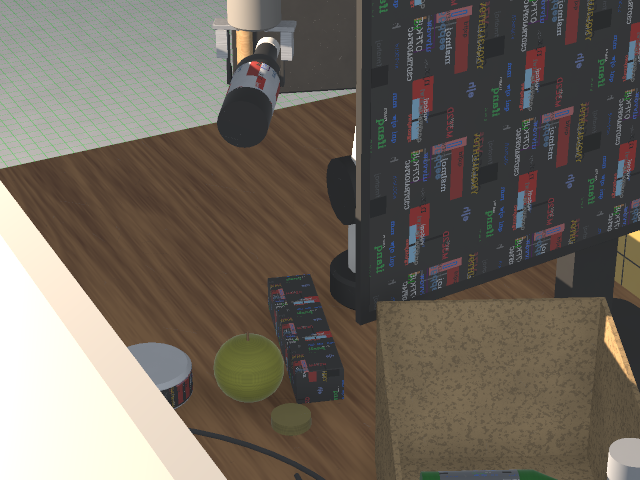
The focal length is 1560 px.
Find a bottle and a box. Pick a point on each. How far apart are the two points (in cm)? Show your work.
Bottle: pixel (251, 96), depth ≈ 181.3 cm
Box: pixel (305, 339), depth ≈ 155.6 cm
Difference in the image plane ≈ 27.4 cm
Depth difference = 181.3 − 155.6 = 25.7 cm
Straight-line distance = √(difference in the image plane² + depth difference²) = √(27.4² + 25.7²) = 37.6 cm
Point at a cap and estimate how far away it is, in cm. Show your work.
Position in the image: (291, 419)
Opposite edges: (271, 419), (310, 419)
Size in the image = 310 − 271 = 39 px
Actual size ≈ 3.7 cm
Depth = focal length × actual size / size in the image = 1560 × 3.7 / 39 = 148.0 cm
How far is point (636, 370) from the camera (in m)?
1.55
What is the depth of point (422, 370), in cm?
139.3
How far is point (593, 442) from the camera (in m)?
1.41
